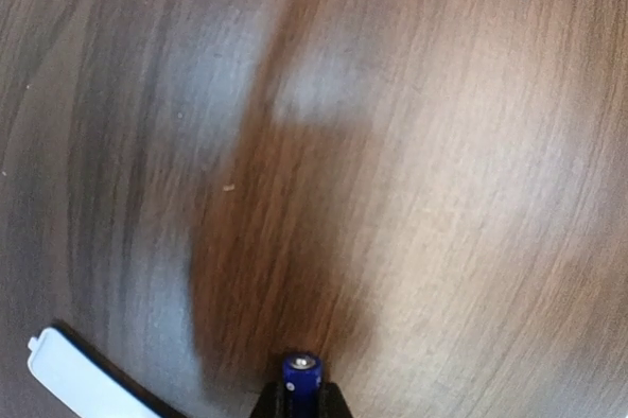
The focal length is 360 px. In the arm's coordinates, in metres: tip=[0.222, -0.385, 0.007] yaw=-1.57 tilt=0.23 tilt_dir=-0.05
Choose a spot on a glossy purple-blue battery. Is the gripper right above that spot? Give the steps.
Glossy purple-blue battery: at (301, 368)
Going straight down, the gripper lands at: (301, 397)
Error right in the picture ≈ 0.000 m
Error up in the picture ≈ 0.014 m
Picture right, in the arm's axes = (cos(yaw), sin(yaw)) = (cos(-1.57), sin(-1.57)) = (0.001, -1.000)
Picture up, in the arm's axes = (-sin(yaw), cos(yaw)) = (1.000, 0.001)
Move = error right * picture right + error up * picture up = 0.000 * (0.001, -1.000) + 0.014 * (1.000, 0.001) = (0.014, 0.000) m
Goal = tip + move = (0.222, -0.385) + (0.014, 0.000) = (0.236, -0.385) m
Distance to move = sqrt(0.014^2 + 0.000^2) = 0.014 m
Lined up (within 0.02 m)? 0.014 < 0.02, so yes
